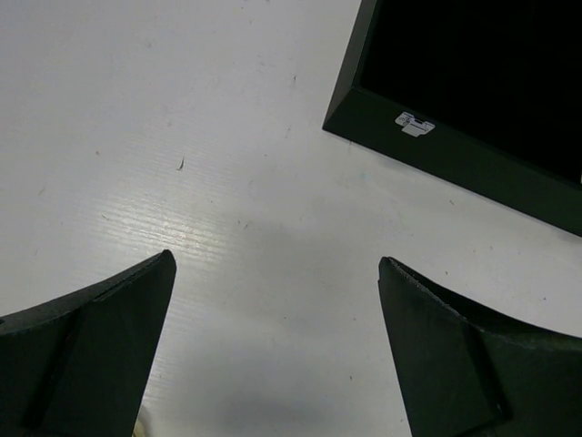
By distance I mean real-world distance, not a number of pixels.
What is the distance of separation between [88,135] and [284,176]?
0.575ft

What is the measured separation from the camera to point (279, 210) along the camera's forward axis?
1.090 feet

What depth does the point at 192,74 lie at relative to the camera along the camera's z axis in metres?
0.339

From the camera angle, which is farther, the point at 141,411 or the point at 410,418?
the point at 141,411

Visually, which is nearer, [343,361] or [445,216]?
[343,361]

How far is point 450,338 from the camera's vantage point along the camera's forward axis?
0.083 metres

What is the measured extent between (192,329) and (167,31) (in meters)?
0.280

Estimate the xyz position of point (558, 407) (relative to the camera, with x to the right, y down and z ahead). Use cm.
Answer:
(4.1, 2.9, 5.4)

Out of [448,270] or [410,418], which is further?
[448,270]

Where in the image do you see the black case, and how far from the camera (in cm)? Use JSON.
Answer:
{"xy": [455, 155], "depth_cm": 32.9}

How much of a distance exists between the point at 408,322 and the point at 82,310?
0.301 feet

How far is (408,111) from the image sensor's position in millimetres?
288

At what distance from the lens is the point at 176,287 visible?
0.298 m

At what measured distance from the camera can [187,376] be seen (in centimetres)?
28.7

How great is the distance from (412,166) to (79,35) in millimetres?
344

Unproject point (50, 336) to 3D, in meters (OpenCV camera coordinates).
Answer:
(-0.050, 0.024, 0.073)

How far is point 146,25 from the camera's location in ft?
1.109

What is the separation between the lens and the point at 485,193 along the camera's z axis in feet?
1.242
